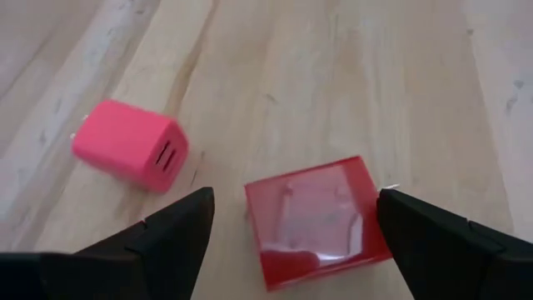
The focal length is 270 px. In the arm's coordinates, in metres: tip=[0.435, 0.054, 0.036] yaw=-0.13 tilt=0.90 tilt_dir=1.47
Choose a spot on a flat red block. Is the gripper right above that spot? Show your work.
Flat red block: pixel (316, 221)
Spot straight below the gripper: (293, 199)
Offset right in the picture ≈ 0.008 m
Offset up in the picture ≈ -0.010 m
Picture right, in the arm's axes = (cos(yaw), sin(yaw)) = (cos(-0.13), sin(-0.13)) = (0.992, -0.130)
Picture up, in the arm's axes = (-sin(yaw), cos(yaw)) = (0.130, 0.992)
Move = offset right × picture right + offset up × picture up = 0.008 × (0.992, -0.130) + (-0.010) × (0.130, 0.992) = (0.007, -0.011) m
New position = tip + move = (0.435, 0.054) + (0.007, -0.011) = (0.442, 0.043) m
Distance to move = √(0.007² + (-0.011)²) = 0.013 m
Lined up (within 0.02 m)? 0.013 < 0.02, so yes
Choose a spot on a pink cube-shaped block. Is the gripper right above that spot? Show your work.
Pink cube-shaped block: pixel (129, 146)
Spot straight below the gripper: (293, 199)
Offset right in the picture ≈ -0.070 m
Offset up in the picture ≈ 0.021 m
Picture right, in the arm's axes = (cos(yaw), sin(yaw)) = (cos(-0.13), sin(-0.13)) = (0.992, -0.130)
Picture up, in the arm's axes = (-sin(yaw), cos(yaw)) = (0.130, 0.992)
Move = offset right × picture right + offset up × picture up = -0.070 × (0.992, -0.130) + 0.021 × (0.130, 0.992) = (-0.067, 0.030) m
New position = tip + move = (0.435, 0.054) + (-0.067, 0.030) = (0.368, 0.084) m
Distance to move = √((-0.067)² + 0.030²) = 0.073 m
Lined up (within 0.02 m)? 0.073 ≥ 0.02, so no
